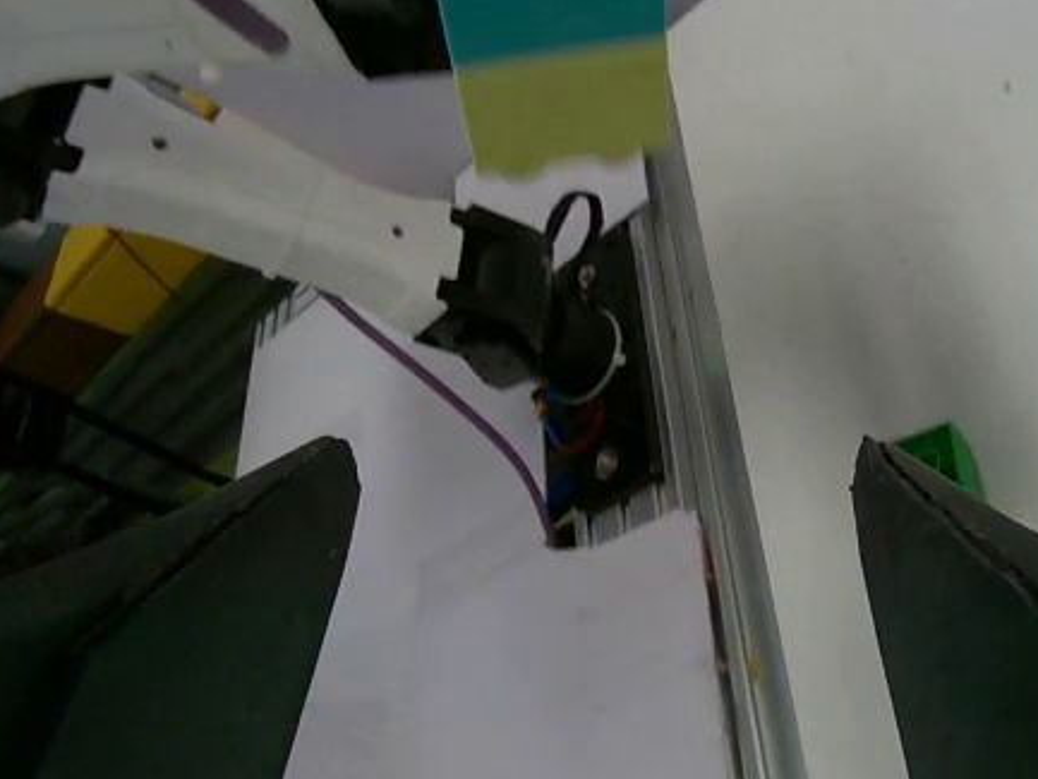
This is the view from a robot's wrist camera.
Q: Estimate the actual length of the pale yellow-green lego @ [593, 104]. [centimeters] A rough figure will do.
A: 3
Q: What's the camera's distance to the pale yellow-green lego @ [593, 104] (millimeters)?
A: 139
